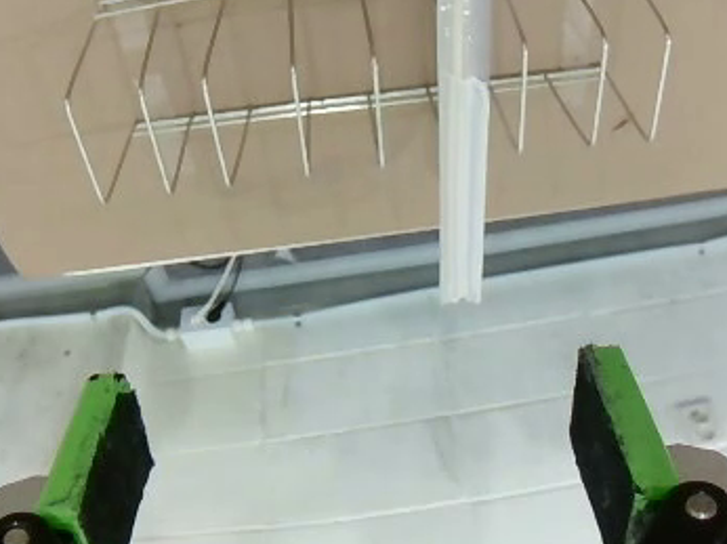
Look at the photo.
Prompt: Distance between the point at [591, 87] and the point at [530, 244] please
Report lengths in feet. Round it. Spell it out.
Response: Five feet

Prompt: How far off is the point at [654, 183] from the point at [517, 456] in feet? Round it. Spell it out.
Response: Four feet

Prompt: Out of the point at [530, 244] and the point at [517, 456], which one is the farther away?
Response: The point at [530, 244]

